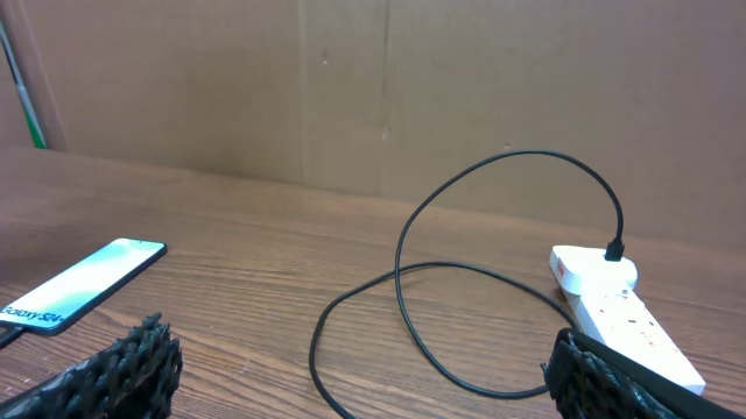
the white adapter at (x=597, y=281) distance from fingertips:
14.2 inches
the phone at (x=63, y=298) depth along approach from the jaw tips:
9.1 inches
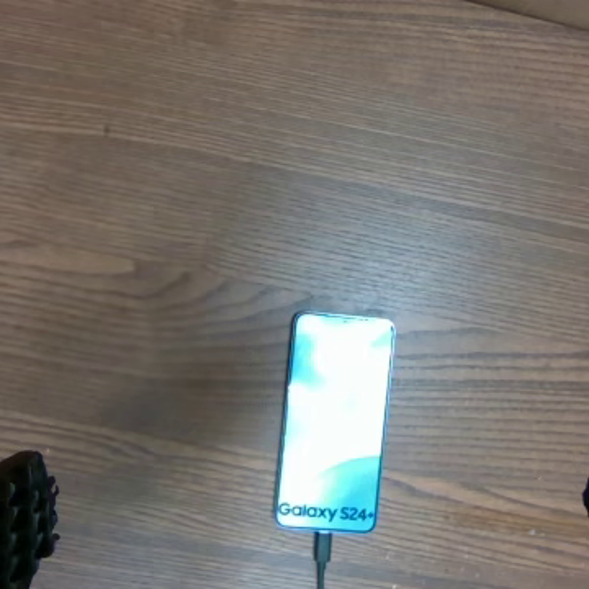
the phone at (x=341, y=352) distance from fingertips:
11.7 inches
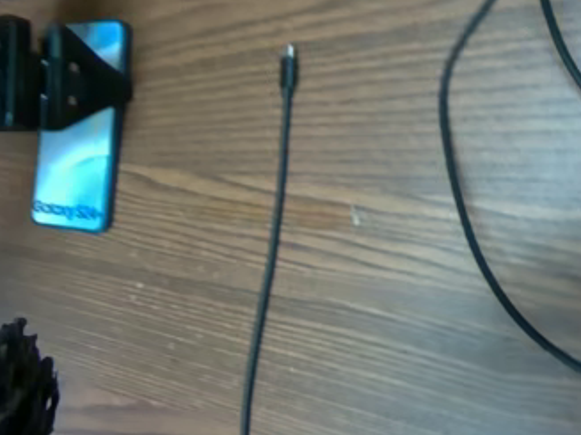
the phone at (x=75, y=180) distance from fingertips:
15.2 inches
